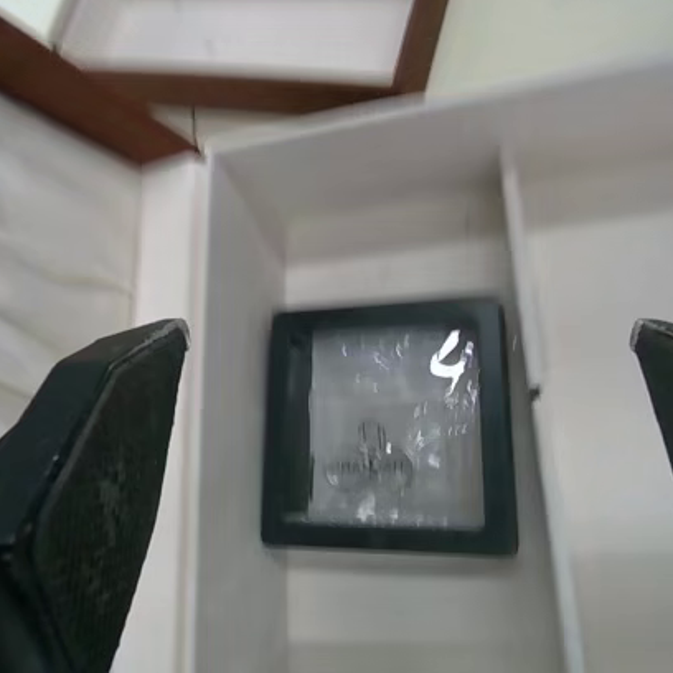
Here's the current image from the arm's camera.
In this image, the depth of the case at column 390, row 423 is roughly 19.2cm.
Edge to edge, the case at column 390, row 423 spans 7.2cm.
